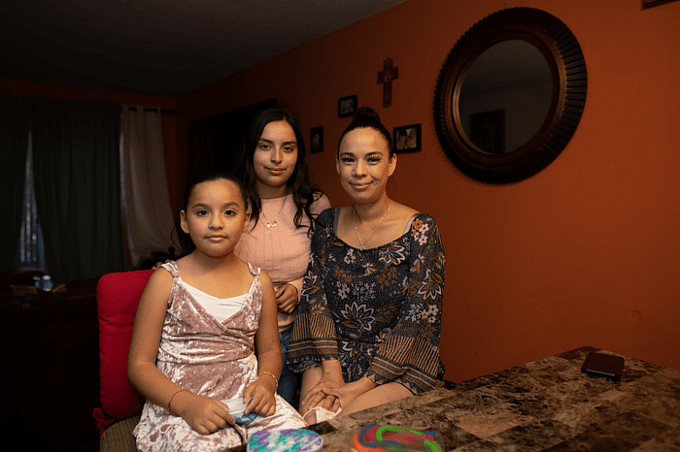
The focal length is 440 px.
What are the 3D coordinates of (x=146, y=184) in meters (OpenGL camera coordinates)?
(-2.71, 0.59, -6.15)

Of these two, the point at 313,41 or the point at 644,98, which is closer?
the point at 644,98

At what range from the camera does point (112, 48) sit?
14.2 feet

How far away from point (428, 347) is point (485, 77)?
1.96m

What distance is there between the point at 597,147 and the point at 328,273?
1.64m

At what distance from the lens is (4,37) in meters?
4.04

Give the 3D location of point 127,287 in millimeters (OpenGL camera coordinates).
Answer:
(-613, -179, -1267)

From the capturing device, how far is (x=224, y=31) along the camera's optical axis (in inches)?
154

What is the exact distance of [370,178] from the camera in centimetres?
140

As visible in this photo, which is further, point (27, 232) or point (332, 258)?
point (27, 232)

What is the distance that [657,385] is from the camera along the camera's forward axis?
3.18 feet

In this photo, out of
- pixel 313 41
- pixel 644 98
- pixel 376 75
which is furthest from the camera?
pixel 313 41

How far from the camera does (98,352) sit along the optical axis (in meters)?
2.25

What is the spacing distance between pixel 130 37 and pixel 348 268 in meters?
3.76

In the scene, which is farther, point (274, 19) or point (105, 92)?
point (105, 92)

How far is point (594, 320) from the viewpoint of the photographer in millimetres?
2273

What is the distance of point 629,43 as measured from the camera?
211 centimetres

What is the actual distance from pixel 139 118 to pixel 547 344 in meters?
5.82

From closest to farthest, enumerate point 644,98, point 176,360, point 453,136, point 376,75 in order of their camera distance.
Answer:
point 176,360 → point 644,98 → point 453,136 → point 376,75

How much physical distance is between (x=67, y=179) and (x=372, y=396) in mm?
5849

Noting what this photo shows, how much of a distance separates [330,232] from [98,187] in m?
5.42

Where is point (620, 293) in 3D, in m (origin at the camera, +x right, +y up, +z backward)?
(1.39, -0.34, -2.17)

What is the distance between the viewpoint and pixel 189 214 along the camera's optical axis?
1230mm
